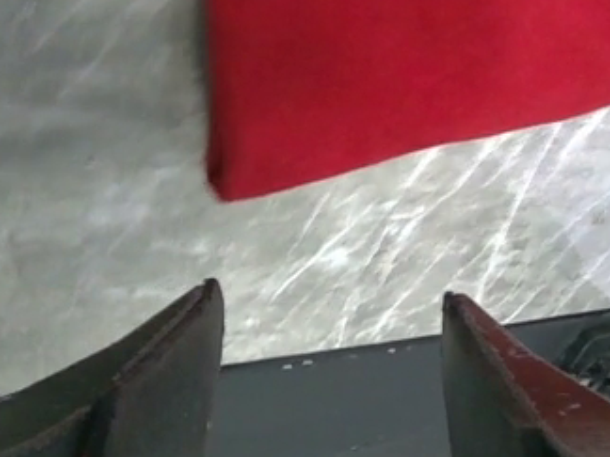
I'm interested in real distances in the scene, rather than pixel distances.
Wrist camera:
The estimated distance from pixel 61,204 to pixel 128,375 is 110 mm.
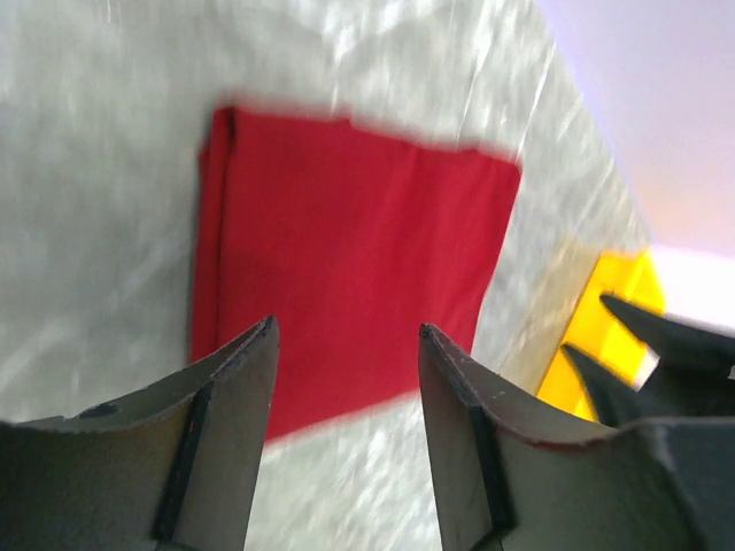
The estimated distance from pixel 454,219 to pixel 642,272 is 433 mm.
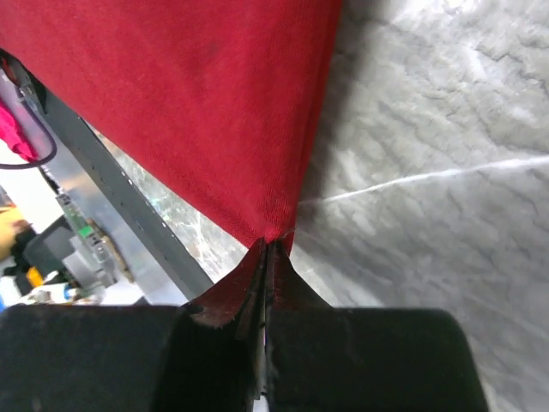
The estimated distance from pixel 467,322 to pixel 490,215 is 44 mm.
